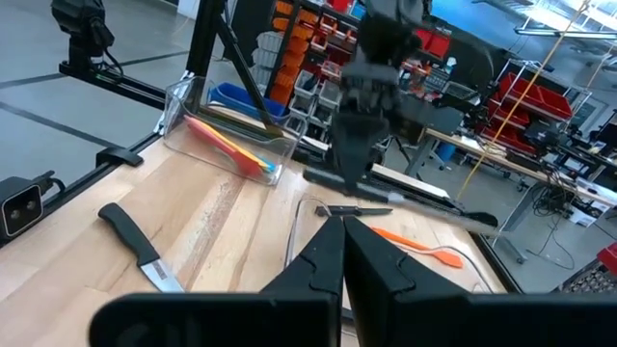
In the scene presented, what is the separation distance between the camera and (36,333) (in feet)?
0.838

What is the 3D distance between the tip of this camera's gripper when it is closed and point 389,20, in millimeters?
296

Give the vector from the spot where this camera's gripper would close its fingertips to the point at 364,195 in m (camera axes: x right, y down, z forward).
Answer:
(0.052, 0.006, 0.246)

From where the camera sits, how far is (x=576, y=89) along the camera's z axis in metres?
4.450

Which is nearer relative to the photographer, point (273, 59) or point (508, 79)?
point (273, 59)

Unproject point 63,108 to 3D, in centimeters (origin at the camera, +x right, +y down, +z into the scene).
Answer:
(-175.9, -46.6, 217.5)

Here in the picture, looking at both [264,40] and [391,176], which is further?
[264,40]

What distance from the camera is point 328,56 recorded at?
7.906ft

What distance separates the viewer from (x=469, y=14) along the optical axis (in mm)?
4778

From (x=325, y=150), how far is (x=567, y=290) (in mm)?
560

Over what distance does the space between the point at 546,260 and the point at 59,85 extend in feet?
14.706

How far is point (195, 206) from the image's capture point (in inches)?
18.33

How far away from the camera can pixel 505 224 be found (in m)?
3.080

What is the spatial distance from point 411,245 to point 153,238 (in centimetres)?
45.0

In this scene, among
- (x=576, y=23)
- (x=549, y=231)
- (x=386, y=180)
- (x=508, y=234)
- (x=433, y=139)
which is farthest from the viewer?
(x=576, y=23)

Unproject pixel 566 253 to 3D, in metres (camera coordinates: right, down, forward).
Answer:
(2.637, 0.825, 3.158)

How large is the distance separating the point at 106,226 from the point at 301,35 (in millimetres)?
2552

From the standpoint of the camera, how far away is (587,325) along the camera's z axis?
3.4cm

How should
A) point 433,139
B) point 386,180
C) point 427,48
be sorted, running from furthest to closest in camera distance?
point 433,139
point 427,48
point 386,180

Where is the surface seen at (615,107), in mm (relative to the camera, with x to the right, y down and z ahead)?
(4263, -931, 4292)

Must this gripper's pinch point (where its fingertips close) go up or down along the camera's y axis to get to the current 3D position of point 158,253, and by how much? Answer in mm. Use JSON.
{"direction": "down", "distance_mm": 76}

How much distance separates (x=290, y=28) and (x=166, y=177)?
2.452 metres

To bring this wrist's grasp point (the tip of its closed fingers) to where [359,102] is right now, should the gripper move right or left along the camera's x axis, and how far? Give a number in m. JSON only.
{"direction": "right", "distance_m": 0.042}

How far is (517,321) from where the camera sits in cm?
3.4

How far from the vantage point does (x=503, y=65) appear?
185.60 inches

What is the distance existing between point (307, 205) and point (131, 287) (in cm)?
32.9

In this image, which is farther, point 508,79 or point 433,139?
point 508,79
